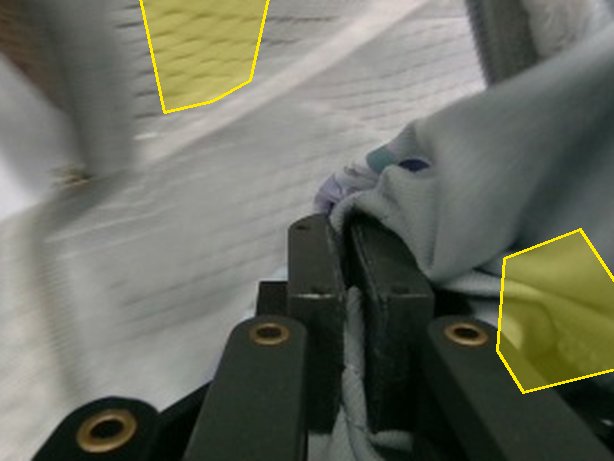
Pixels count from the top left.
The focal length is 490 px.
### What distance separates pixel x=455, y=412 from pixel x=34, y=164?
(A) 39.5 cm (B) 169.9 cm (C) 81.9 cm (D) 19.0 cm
D

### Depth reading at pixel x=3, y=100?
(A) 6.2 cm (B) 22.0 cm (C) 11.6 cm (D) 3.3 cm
B

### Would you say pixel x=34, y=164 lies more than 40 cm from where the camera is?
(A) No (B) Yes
A

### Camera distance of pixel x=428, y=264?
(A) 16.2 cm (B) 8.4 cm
B

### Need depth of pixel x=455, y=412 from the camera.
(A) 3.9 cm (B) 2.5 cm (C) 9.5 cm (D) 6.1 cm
D

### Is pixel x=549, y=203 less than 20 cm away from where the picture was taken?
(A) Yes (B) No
A

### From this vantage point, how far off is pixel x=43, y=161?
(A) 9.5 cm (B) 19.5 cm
B

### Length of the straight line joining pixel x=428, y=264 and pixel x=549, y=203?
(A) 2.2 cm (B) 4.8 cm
A

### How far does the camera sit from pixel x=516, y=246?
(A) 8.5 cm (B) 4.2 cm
A

